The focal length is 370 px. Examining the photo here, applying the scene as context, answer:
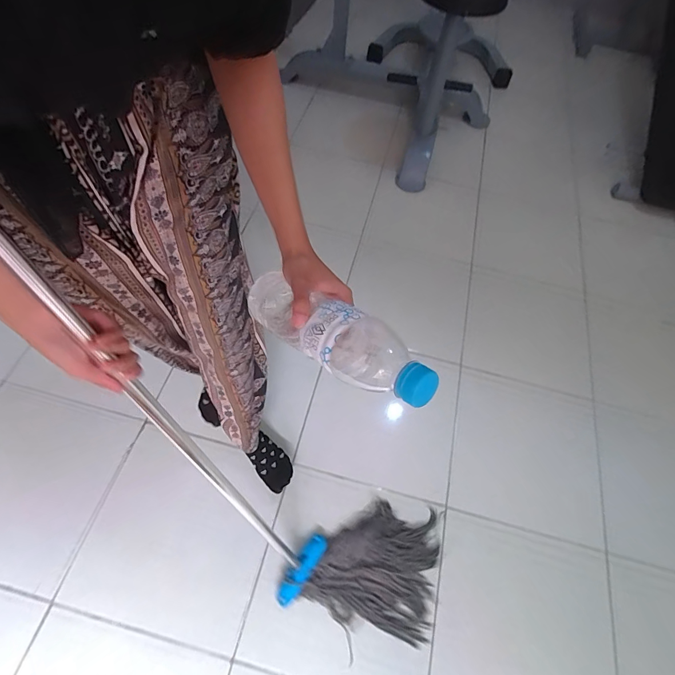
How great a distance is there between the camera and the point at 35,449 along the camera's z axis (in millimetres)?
932

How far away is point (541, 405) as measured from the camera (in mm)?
1044

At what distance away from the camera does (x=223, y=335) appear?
609 mm

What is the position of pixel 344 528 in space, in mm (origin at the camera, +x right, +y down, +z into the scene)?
(17, 445, 869)

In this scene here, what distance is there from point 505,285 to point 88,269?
1.38 meters

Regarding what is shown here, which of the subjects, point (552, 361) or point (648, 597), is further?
point (552, 361)

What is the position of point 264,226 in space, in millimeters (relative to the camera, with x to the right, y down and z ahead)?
(-215, -327, 1103)

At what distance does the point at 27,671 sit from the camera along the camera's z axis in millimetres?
725

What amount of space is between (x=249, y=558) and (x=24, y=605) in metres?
0.46

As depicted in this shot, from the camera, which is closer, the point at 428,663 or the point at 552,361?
the point at 428,663

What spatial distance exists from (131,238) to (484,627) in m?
0.99

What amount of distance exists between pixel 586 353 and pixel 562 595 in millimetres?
689

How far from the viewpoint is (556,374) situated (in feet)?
4.04

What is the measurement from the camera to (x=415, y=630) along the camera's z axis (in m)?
0.79

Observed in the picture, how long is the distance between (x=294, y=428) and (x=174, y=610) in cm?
46.8

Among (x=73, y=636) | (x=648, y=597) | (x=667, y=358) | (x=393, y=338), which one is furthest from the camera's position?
(x=667, y=358)

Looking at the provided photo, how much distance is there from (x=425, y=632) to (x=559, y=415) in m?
0.64

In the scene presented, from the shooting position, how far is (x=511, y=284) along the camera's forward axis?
1.43 m

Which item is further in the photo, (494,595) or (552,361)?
(552,361)

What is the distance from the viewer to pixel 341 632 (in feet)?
2.56

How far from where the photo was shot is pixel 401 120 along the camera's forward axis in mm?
1784

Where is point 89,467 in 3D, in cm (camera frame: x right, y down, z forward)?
(-61.1, 31.9, 92.0)

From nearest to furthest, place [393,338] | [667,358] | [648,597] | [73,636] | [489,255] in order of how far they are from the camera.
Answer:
[393,338]
[73,636]
[648,597]
[667,358]
[489,255]
